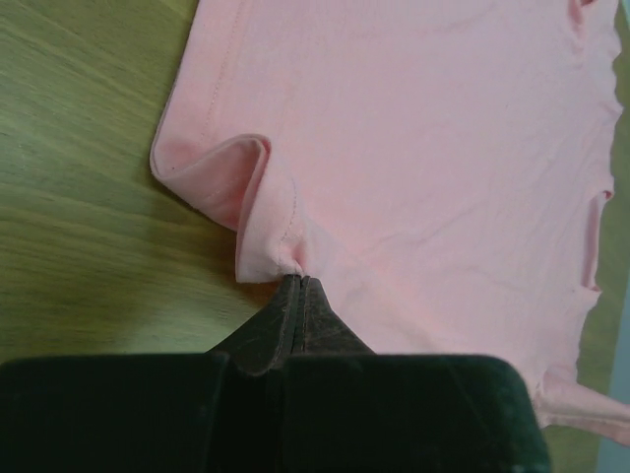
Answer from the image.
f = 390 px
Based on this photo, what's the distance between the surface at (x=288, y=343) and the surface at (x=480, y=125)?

The distance is about 11.7 inches.

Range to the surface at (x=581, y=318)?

Close to 20.8 inches.

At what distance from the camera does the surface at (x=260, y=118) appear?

I'd say 7.3 inches.

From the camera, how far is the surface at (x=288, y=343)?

That's 3.3 inches.

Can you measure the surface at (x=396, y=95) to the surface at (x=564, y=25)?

Best guess: 11.9 inches.

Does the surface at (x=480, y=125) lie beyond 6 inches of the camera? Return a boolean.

True

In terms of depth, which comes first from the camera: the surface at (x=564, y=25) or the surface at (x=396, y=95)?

That's the surface at (x=396, y=95).

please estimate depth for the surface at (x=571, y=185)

About 18.2 inches from the camera.

